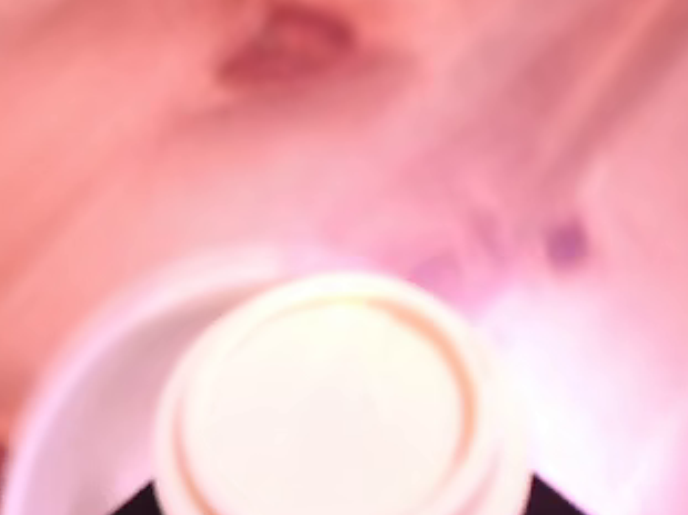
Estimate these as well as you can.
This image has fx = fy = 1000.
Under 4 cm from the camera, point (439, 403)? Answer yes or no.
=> No
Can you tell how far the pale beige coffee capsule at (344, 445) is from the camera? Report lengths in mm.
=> Roughly 86 mm.
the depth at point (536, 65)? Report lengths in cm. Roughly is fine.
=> 26 cm.
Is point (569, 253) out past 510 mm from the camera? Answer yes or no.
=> No
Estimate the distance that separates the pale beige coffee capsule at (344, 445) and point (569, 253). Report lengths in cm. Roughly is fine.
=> Straight line: 17 cm.
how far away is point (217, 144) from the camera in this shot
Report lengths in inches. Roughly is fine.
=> Looks like 10 in.
